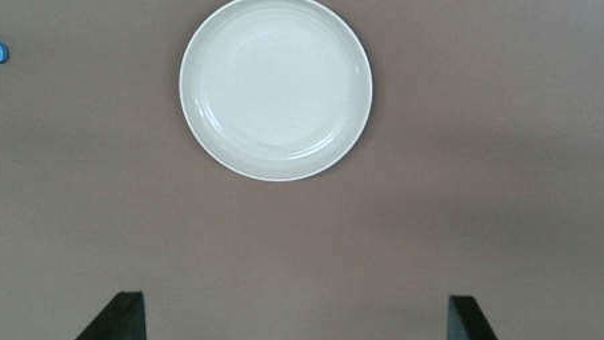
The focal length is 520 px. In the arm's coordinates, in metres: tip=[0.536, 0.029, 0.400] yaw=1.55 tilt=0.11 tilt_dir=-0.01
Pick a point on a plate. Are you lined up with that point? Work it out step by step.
Plate: at (274, 83)
Going straight down, the gripper lands at: (320, 90)
Gap right in the image ≈ -0.049 m
Gap up in the image ≈ 0.008 m
Image right, in the arm's axes = (cos(yaw), sin(yaw)) = (cos(1.55), sin(1.55)) = (0.021, 1.000)
Image up, in the arm's axes = (-sin(yaw), cos(yaw)) = (-1.000, 0.021)
Move = gap right * image right + gap up * image up = -0.049 * (0.021, 1.000) + 0.008 * (-1.000, 0.021) = (-0.009, -0.049) m
New position = tip + move = (0.536, 0.029) + (-0.009, -0.049) = (0.527, -0.020) m
Length of the move = sqrt((-0.009)^2 + (-0.049)^2) = 0.050 m
Lined up (within 0.02 m)? 0.050 >= 0.02, so no
